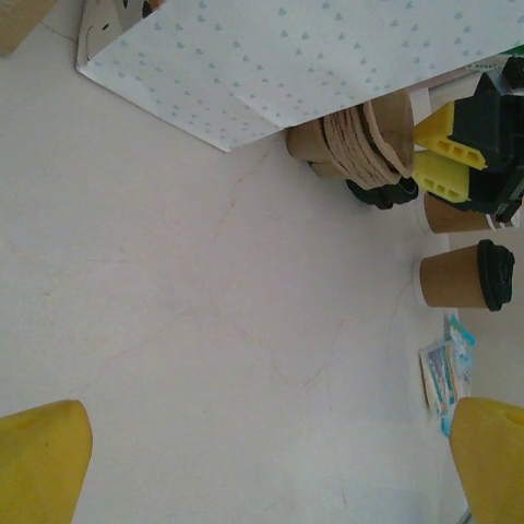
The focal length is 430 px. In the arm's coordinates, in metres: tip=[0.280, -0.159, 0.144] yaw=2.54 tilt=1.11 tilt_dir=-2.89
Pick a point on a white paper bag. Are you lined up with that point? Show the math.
White paper bag: pixel (234, 71)
Going straight down, the gripper lands at: (9, 409)
Offset right in the picture ≈ 0.052 m
Offset up in the picture ≈ 0.158 m
Picture right, in the arm's axes = (cos(yaw), sin(yaw)) = (cos(2.54), sin(2.54)) = (-0.824, 0.566)
Picture up, in the arm's axes = (-sin(yaw), cos(yaw)) = (-0.566, -0.824)
Move = offset right · picture right + offset up · picture up = 0.052 · (-0.824, 0.566) + 0.158 · (-0.566, -0.824) = (-0.132, -0.101) m
New position = tip + move = (0.280, -0.159) + (-0.132, -0.101) = (0.148, -0.260) m
Distance to move = √((-0.132)² + (-0.101)²) = 0.166 m
Lined up (within 0.02 m)? 0.166 ≥ 0.02, so no
